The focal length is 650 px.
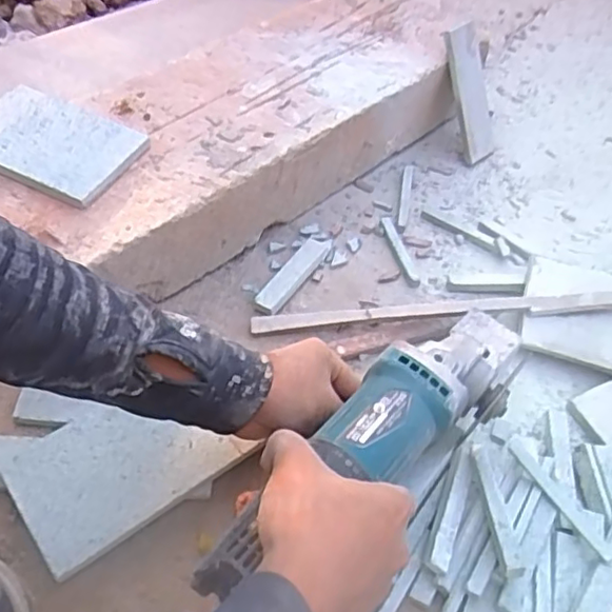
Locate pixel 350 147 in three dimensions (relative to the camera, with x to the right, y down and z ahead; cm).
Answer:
(4.7, -16.9, 69.1)

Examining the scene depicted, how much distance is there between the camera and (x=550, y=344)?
0.598m

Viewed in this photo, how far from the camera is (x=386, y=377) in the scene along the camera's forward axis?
0.432 meters

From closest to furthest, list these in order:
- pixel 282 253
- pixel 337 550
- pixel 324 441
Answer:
pixel 337 550 → pixel 324 441 → pixel 282 253

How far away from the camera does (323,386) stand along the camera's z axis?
448mm

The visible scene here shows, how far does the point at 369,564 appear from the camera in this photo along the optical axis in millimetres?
326

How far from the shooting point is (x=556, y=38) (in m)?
1.024

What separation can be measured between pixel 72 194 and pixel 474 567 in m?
0.424

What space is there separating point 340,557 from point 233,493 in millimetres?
211

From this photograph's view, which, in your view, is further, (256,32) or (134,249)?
(256,32)

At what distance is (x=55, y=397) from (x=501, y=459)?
36.8cm

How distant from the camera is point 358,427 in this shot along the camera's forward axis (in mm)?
402

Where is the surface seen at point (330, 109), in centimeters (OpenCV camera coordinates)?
(2.5, -20.3, 66.2)

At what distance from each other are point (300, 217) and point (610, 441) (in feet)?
1.185

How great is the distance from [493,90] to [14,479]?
769 millimetres

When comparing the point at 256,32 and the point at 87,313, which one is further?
the point at 256,32

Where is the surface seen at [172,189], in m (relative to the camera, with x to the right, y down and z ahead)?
(-0.118, -0.103, 0.568)

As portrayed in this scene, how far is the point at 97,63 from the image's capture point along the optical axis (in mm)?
812

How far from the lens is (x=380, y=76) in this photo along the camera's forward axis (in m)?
0.701

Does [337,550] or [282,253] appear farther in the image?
[282,253]

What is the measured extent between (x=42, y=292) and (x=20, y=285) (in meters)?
0.013

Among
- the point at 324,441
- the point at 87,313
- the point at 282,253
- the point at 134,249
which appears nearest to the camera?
the point at 87,313

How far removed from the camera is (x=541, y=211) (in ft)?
2.436
